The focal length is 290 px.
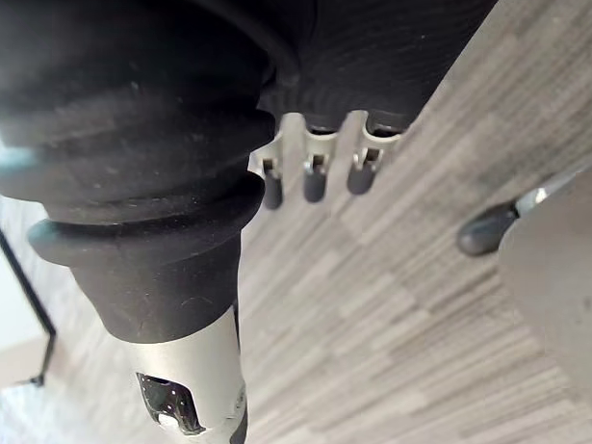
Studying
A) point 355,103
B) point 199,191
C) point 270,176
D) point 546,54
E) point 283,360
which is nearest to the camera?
point 199,191

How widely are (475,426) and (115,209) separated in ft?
2.516

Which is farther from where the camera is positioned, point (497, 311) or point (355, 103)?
point (497, 311)

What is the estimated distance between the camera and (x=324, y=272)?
70.0 centimetres

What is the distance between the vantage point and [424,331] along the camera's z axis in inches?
23.53

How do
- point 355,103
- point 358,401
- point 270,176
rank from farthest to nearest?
1. point 358,401
2. point 270,176
3. point 355,103

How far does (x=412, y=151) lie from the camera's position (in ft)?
1.826

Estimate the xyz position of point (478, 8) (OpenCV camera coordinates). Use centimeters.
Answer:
(4.4, -5.2, 7.2)

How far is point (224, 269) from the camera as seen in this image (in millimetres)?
73

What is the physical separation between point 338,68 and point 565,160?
0.544 metres

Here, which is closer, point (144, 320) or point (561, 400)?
point (144, 320)

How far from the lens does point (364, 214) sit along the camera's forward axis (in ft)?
2.054

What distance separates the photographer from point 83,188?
0.157 ft

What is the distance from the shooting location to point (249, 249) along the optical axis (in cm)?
81.9

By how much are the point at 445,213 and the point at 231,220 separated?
56.2cm

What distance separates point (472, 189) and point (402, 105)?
0.501 m

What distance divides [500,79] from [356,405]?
2.442 ft

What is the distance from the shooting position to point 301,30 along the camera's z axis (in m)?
0.061

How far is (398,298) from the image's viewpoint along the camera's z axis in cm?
61.5

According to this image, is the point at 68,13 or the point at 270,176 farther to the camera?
the point at 270,176

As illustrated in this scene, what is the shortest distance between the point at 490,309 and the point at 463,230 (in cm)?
15.1

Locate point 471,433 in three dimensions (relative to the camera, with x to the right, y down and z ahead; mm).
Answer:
(353, 428, 578)

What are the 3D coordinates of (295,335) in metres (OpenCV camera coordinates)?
(-0.002, 0.311, 0.783)
